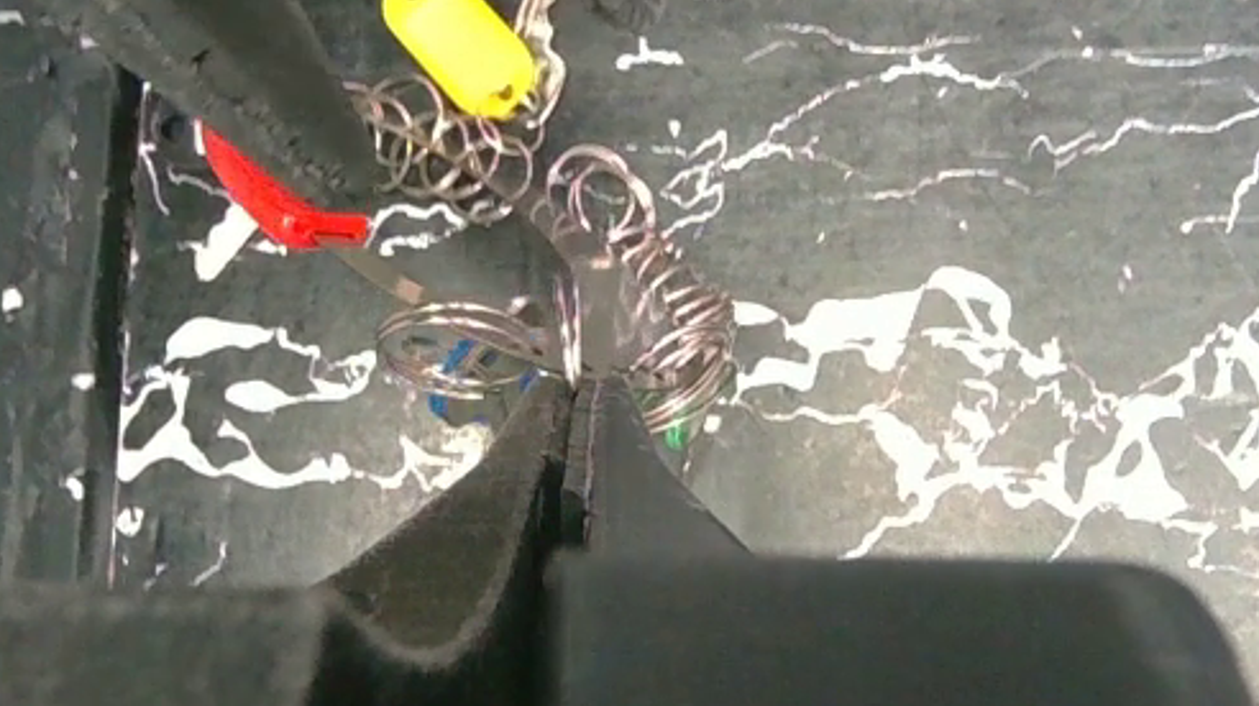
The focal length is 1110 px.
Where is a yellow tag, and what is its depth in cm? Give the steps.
Position in the image: (454, 34)
Opposite edges: (423, 70), (490, 8)
Size in the image = √((490 − 423)² + (70 − 8)²) = 91 px
Actual size ≈ 2.2 cm
Distance = focal length × actual size ÷ size in the image = 1110 × 2.2 ÷ 91 = 26.8 cm
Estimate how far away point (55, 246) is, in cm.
28.3
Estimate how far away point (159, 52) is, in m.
0.11
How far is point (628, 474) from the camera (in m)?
0.10
